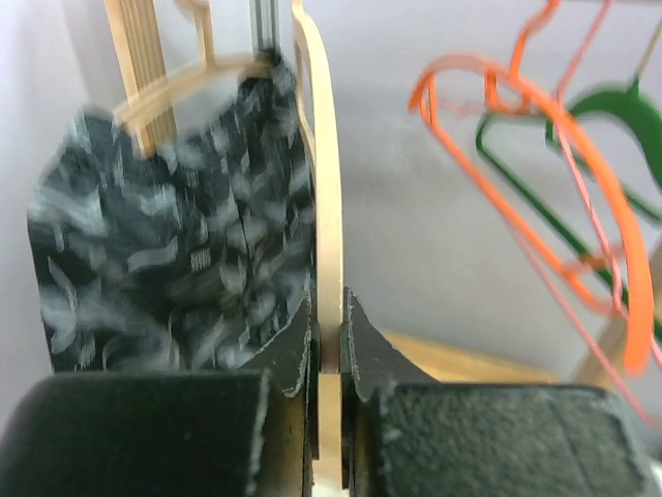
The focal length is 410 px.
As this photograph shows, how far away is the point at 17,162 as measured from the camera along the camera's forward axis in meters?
0.375

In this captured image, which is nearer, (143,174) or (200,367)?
(143,174)

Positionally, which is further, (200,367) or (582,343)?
(582,343)

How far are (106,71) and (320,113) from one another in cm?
40.8

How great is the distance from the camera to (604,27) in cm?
42.9

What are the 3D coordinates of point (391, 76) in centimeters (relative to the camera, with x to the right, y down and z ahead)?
(7.4, -23.6, 54.8)

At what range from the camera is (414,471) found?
30mm

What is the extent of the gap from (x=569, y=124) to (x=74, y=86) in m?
0.439

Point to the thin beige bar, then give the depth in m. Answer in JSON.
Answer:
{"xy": [326, 207], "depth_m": 0.105}

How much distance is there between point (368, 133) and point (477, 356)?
1.273 ft

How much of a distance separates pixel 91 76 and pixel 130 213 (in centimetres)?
20.6

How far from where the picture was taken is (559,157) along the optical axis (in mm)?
490

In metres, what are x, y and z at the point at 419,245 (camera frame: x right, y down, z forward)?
(0.133, -0.007, 0.658)

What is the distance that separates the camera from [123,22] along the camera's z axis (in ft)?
1.203

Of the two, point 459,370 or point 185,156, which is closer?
point 185,156

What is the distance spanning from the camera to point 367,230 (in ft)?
2.267

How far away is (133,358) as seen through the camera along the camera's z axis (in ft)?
1.175

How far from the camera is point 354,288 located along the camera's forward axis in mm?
773
